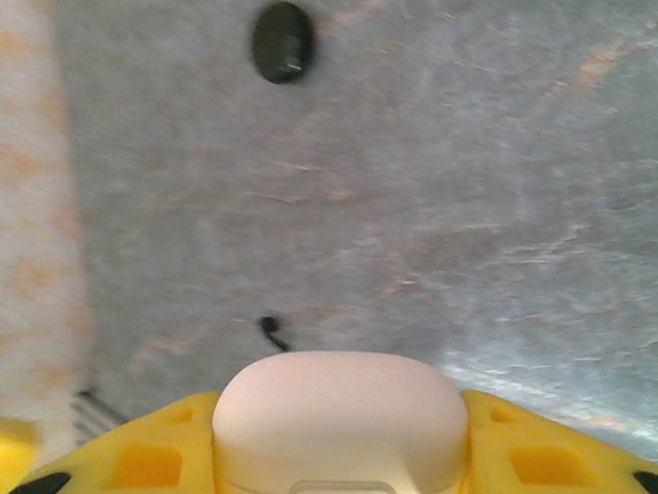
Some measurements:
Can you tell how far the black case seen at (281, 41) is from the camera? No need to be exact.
288 mm
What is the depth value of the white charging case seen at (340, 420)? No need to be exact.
71 mm
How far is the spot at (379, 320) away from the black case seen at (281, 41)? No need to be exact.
185 mm
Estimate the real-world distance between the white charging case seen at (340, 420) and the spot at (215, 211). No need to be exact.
338 mm
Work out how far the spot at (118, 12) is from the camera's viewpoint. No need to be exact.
431 mm
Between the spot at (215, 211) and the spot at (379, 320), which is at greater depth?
the spot at (215, 211)
